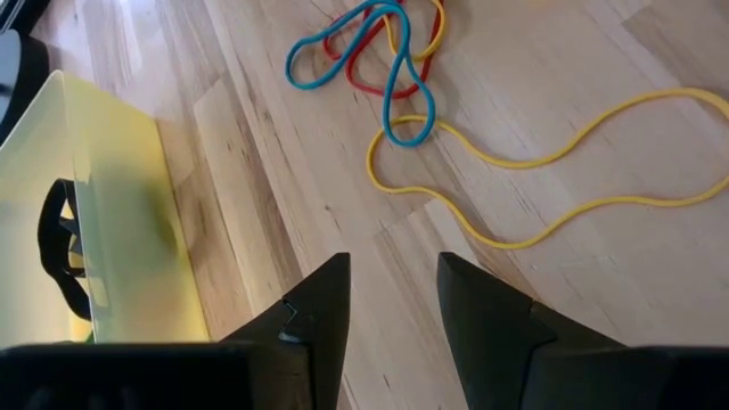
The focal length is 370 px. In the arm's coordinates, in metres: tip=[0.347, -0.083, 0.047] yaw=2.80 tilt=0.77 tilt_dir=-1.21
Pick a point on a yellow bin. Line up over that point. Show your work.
Yellow bin: pixel (84, 140)
Where the gripper would land: (459, 276)
Offset right in the image ≈ -0.214 m
Offset up in the image ≈ 0.085 m
Image right, in the arm's axes = (cos(yaw), sin(yaw)) = (cos(2.80), sin(2.80)) = (-0.942, 0.335)
Image up, in the arm's axes = (-sin(yaw), cos(yaw)) = (-0.335, -0.942)
Move = offset right × image right + offset up × image up = -0.214 × (-0.942, 0.335) + 0.085 × (-0.335, -0.942) = (0.173, -0.152) m
Goal = tip + move = (0.347, -0.083) + (0.173, -0.152) = (0.520, -0.235) m
Length of the move = √(0.173² + (-0.152)²) = 0.230 m
Lined up to begin with (within 0.02 m)? 0.230 ≥ 0.02, so no
